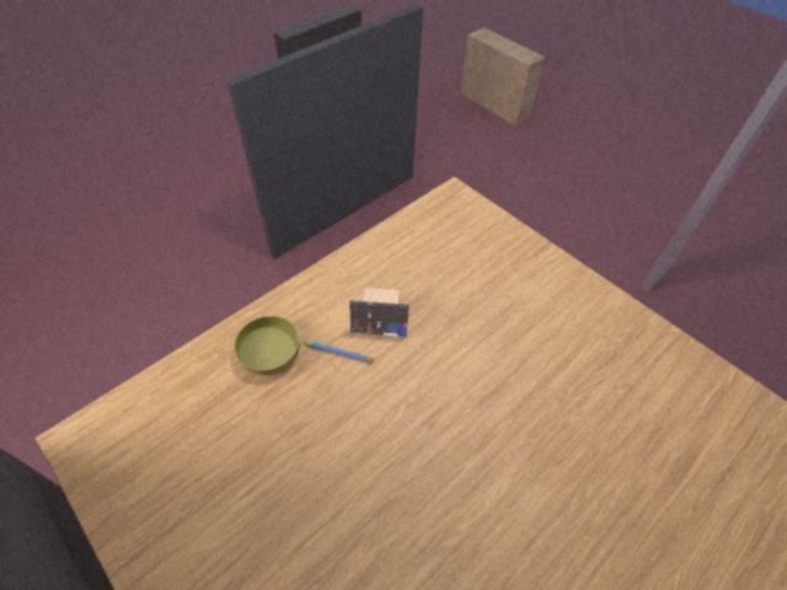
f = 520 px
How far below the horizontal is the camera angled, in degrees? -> 52
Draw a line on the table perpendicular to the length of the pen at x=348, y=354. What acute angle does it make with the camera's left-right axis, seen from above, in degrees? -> 75
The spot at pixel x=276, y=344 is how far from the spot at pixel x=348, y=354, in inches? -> 5
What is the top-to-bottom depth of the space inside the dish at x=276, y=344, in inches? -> 1
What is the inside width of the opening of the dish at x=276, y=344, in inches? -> 4
